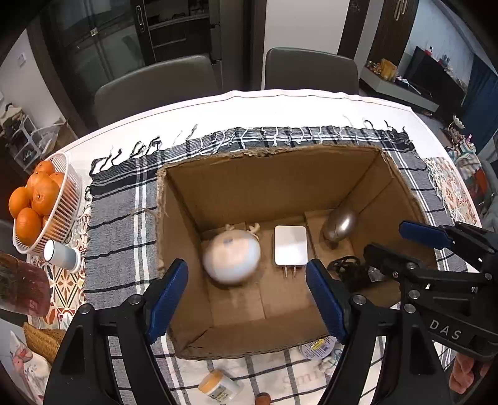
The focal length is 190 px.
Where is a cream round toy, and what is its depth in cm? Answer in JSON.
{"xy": [230, 259], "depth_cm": 21.2}
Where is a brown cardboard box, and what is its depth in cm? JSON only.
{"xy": [288, 186], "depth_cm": 20.4}
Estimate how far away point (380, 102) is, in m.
0.491
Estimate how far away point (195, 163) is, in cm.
14.8
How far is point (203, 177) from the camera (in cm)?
16.2
